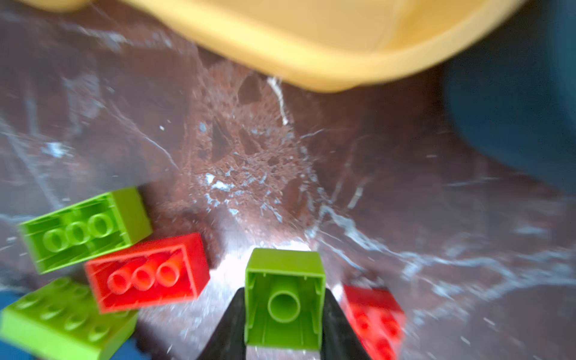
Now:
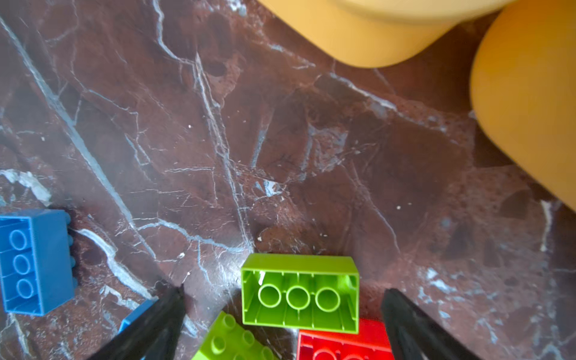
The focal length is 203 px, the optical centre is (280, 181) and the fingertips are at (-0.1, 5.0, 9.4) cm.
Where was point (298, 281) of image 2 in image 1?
[70, 219]
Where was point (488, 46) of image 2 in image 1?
out of view
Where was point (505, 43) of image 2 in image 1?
out of view
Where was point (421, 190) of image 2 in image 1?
[173, 105]
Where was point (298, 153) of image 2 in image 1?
[65, 108]
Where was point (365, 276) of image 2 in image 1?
[160, 201]
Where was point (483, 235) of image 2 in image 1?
[236, 127]
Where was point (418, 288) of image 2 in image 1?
[205, 195]
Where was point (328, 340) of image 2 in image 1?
[108, 262]
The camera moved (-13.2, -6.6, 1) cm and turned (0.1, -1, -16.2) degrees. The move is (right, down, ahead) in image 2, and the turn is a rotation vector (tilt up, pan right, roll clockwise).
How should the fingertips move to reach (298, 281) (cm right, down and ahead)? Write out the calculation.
Match in image 1: (70, 219)
Lens distortion: small
With the camera's turn undone = (70, 219) rotated by (-0.1, 1, 16.2) degrees = (75, 160)
Shift in x = 75 - 298 = -223 px
Pixels from centre = 75 - 280 = -205 px
Depth = (focal length × move right - pixels from centre × move ahead) / shift = (203 × (-13.2) - (-205) × 1) / (-223) = (-2679.6 - (-205)) / (-223) = -2474.6 / (-223) = 11.1 cm
Right of the camera ≈ 1.0 cm
Down from the camera ≈ 5.1 cm
From the fingertips = (right, down, depth) - fingertips = (1.0, 5.1, 11.1) - (-0.1, 5.0, 9.4) = (1.1, 0.1, 1.7) cm
Between the fingers? maybe
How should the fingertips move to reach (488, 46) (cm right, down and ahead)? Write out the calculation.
Match in image 1: out of view, so can't triangulate
Estimated depth ≈ 9.0 cm
Right of the camera ≈ 9.2 cm
Down from the camera ≈ -5.6 cm
From the fingertips = (right, down, depth) - fingertips = (9.2, -5.6, 9.0) - (-0.1, 5.0, 9.4) = (9.3, -10.6, -0.4) cm
Between the fingers? no
